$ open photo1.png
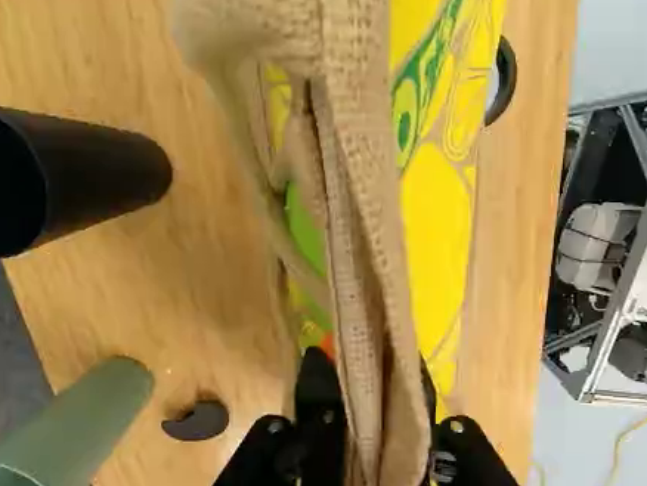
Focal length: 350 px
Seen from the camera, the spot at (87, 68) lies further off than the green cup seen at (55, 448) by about 6.3 centimeters.
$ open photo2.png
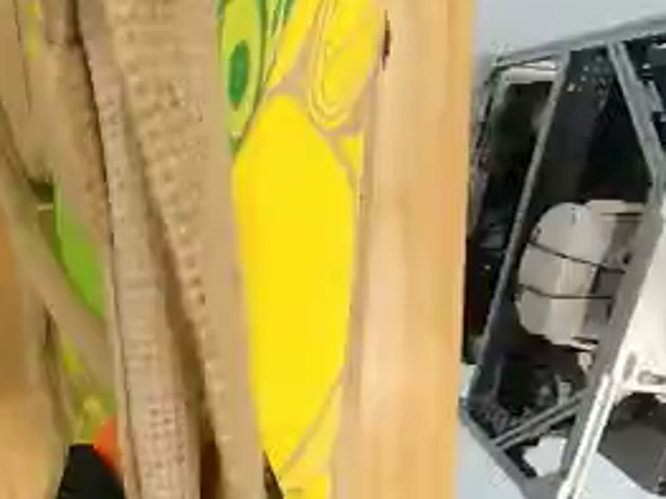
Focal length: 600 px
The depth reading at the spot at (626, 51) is 78.8 centimeters.
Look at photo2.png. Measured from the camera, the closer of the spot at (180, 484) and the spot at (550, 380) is the spot at (180, 484).
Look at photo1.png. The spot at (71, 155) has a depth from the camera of 24.6 centimeters.
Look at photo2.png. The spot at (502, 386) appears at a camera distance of 94.4 centimeters.
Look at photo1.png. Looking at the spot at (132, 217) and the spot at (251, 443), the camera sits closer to the spot at (251, 443).
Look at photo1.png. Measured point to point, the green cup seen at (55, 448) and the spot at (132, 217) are 22.0 centimeters apart.
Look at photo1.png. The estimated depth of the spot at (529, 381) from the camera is 40.9 centimeters.
